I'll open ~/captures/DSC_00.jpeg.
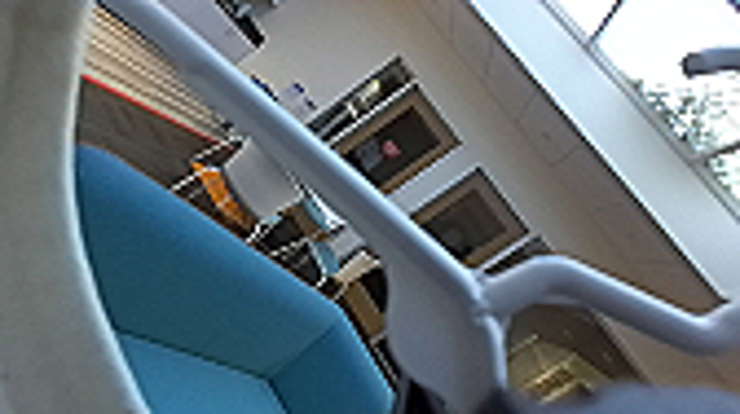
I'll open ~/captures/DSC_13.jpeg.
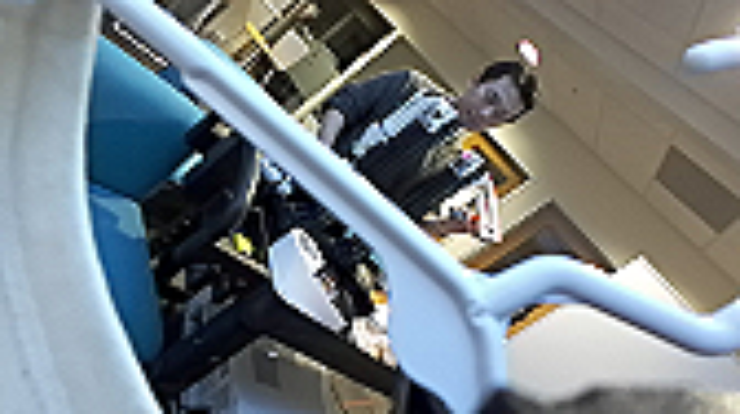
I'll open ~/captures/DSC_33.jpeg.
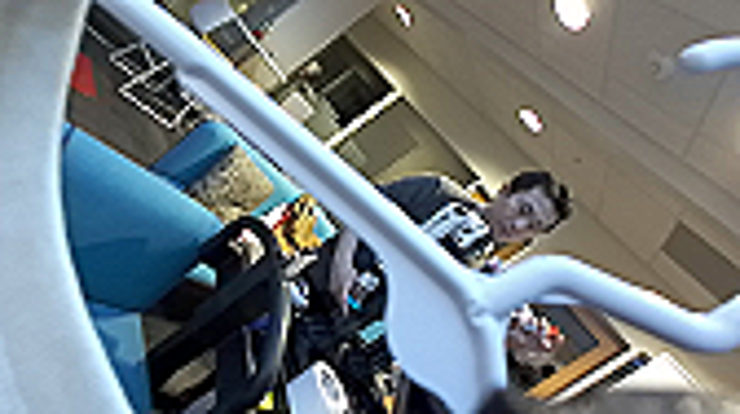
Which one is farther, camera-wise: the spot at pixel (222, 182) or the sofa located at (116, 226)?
spot at pixel (222, 182)
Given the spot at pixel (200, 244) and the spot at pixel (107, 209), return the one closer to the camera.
spot at pixel (107, 209)
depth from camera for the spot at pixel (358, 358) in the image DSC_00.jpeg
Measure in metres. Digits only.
1.41
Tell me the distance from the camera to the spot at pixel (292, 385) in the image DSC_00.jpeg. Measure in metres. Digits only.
1.41
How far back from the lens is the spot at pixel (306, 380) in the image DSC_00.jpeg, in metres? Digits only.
1.40
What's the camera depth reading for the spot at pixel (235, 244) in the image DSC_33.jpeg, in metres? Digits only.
1.02
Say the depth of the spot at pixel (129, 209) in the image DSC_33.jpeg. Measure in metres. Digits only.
0.88
